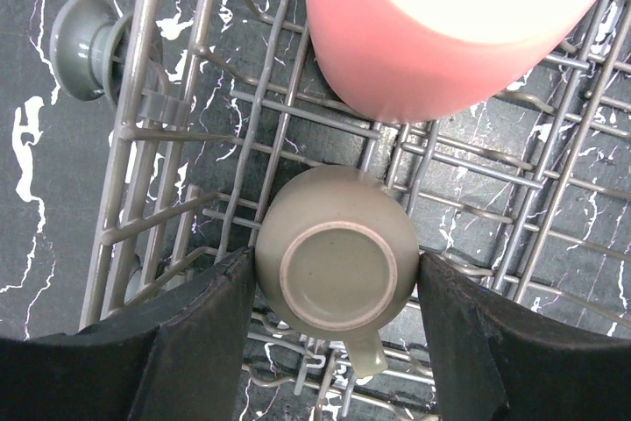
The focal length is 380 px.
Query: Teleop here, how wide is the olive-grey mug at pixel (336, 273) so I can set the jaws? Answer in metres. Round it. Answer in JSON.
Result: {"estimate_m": 0.06}
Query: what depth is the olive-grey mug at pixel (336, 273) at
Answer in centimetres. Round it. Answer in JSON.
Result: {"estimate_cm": 13}
